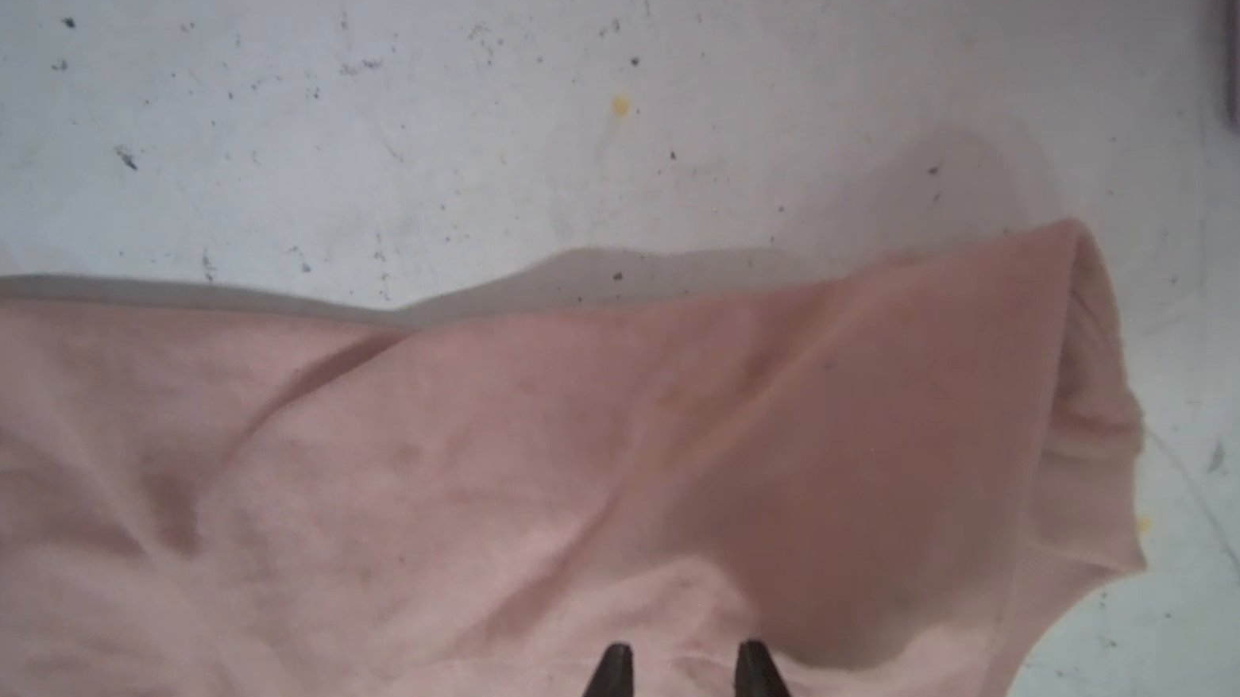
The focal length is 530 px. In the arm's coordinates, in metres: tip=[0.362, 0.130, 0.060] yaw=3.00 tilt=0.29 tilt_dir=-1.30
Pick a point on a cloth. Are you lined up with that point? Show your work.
Cloth: at (303, 550)
Where the gripper would land: (692, 579)
Offset right in the picture ≈ -0.095 m
Offset up in the picture ≈ 0.002 m
Picture right, in the arm's axes = (cos(yaw), sin(yaw)) = (cos(3.00), sin(3.00)) = (-0.990, 0.141)
Picture up, in the arm's axes = (-sin(yaw), cos(yaw)) = (-0.141, -0.990)
Move = offset right × picture right + offset up × picture up = -0.095 × (-0.990, 0.141) + 0.002 × (-0.141, -0.990) = (0.094, -0.015) m
Goal = tip + move = (0.362, 0.130) + (0.094, -0.015) = (0.456, 0.115) m
Distance to move = √(0.094² + (-0.015)²) = 0.095 m
Lined up (within 0.02 m)? 0.095 ≥ 0.02, so no
